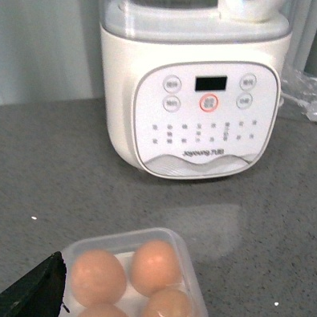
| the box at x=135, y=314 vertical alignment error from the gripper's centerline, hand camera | down by 4.3 in |
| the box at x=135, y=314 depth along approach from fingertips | 2.8 in |
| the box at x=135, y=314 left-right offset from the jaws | left by 1.2 in |
